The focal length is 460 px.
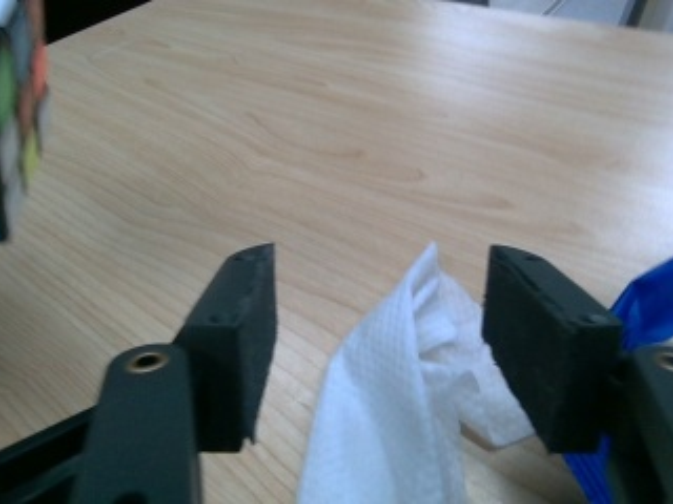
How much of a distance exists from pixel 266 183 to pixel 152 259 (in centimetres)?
7.6

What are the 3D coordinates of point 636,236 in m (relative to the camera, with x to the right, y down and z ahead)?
(0.141, -0.007, 0.211)

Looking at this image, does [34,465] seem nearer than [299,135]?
Yes

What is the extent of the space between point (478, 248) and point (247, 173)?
142 mm

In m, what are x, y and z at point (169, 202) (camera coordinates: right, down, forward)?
(-0.096, -0.028, 0.263)

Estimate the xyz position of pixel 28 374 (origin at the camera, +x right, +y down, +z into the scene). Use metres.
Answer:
(-0.130, 0.052, 0.194)

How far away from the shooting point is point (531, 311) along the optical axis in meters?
0.08

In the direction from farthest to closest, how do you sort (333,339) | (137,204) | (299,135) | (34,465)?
1. (299,135)
2. (137,204)
3. (333,339)
4. (34,465)

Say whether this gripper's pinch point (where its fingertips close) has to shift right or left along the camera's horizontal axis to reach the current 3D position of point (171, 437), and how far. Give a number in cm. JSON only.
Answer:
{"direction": "left", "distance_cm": 3.0}

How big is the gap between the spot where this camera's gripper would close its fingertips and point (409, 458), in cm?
7.1

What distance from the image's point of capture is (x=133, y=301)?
0.21 m

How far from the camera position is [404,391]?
16.1cm

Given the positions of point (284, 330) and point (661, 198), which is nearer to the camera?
point (284, 330)

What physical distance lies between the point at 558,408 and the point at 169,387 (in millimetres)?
59

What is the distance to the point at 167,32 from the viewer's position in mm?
447

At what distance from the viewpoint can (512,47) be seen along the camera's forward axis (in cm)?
35.4

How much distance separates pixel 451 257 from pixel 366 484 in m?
0.11

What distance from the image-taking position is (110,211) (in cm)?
26.4

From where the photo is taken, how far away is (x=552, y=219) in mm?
224

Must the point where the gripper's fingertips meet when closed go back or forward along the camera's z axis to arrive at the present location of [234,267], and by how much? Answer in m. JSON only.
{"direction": "back", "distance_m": 0.024}

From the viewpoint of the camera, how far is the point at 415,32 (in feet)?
1.28

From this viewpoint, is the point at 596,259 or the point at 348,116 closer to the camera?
the point at 596,259

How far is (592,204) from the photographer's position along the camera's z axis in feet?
0.75

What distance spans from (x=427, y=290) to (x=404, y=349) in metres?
0.03

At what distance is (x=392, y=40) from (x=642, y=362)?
1.226ft

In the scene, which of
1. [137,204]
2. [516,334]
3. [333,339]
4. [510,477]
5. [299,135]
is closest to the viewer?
[516,334]

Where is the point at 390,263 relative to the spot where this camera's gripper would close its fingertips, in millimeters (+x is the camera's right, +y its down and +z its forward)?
(15, -1, 103)
